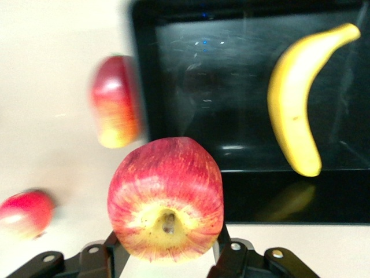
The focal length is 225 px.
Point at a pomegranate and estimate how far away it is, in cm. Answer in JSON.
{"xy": [24, 213], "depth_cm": 35.4}
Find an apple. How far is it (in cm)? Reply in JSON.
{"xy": [166, 200], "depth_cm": 11.2}
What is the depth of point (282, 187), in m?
0.312
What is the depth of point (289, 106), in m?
0.266
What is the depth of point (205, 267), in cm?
46.0
